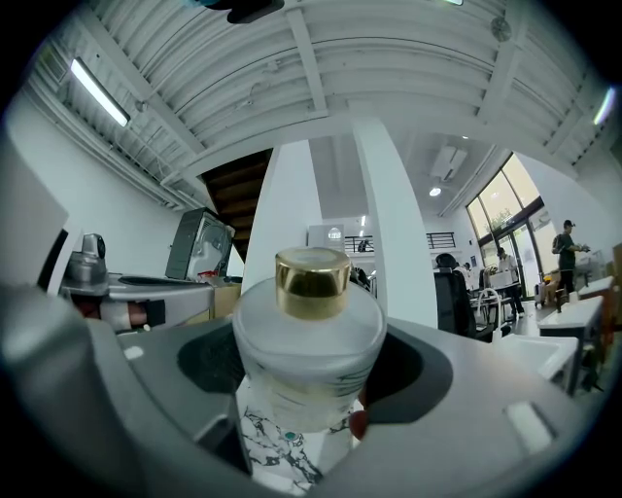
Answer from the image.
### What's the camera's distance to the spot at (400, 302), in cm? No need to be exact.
50

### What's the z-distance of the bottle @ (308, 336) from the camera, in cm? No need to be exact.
6

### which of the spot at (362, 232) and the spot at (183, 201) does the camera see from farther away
spot at (362, 232)

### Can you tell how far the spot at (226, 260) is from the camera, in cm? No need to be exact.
174

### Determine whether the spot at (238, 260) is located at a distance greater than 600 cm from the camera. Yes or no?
no

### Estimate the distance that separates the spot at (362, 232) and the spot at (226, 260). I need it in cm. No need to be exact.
604

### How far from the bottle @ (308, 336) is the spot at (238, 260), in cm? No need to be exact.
329

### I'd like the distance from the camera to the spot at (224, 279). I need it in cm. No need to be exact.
133

